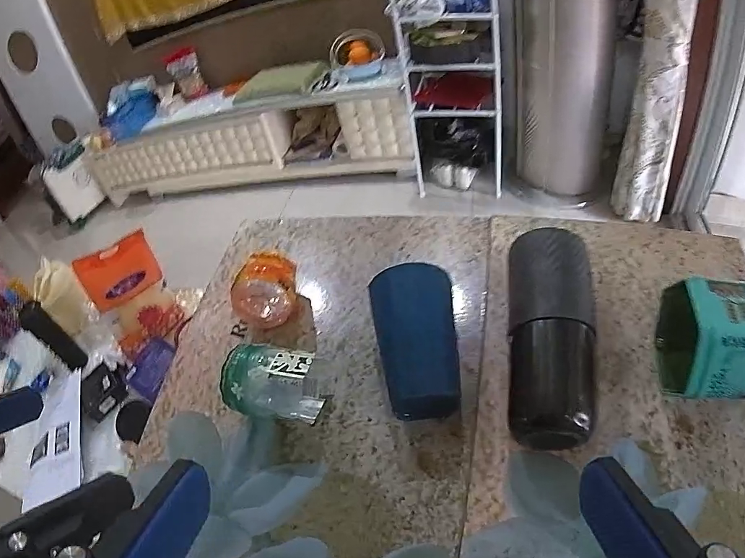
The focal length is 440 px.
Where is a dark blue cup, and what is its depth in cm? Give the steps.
Pixel: (415, 342)
Opposite edges: (408, 263), (423, 420)
Size in the image = sqrt((423 - 408)^2 + (420 - 263)^2) = 158 px
Actual size ≈ 13.2 cm
Distance from the camera = focal length * actual size / size in the image = 440 * 13.2 / 158 = 36.8 cm
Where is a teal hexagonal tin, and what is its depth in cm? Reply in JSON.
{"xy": [722, 339], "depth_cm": 26.2}
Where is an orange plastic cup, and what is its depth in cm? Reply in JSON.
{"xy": [263, 293], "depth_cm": 42.9}
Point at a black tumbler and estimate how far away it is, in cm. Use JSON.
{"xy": [552, 350], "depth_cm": 31.7}
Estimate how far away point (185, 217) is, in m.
1.98
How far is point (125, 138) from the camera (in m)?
1.83
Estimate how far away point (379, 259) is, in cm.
49.6
